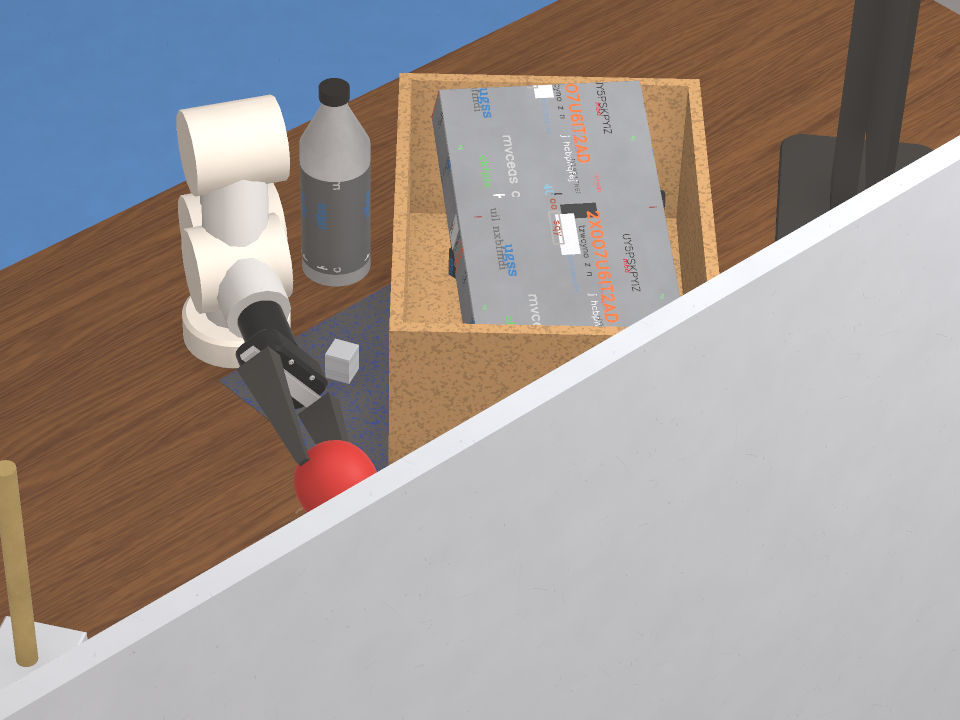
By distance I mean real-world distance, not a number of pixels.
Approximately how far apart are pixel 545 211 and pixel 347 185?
0.210 metres

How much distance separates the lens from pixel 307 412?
8.215 feet

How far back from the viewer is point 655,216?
8.609ft

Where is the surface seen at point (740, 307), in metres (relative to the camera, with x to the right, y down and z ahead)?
(0.183, -0.037, 1.940)

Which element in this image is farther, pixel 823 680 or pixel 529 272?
pixel 529 272

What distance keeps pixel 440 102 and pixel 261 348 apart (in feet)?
1.132

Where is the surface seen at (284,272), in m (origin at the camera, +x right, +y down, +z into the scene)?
(-0.181, -0.081, 2.551)

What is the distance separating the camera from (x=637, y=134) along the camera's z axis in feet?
8.726

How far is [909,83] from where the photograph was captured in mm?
3064

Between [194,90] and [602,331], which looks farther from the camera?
[194,90]

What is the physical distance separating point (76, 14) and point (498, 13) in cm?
69.7

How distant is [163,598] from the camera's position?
1.685m

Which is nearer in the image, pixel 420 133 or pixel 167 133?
pixel 420 133

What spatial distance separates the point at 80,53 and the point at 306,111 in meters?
0.401

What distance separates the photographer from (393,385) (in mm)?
2497

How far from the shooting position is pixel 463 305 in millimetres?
2594

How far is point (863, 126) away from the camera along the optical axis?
9.154ft
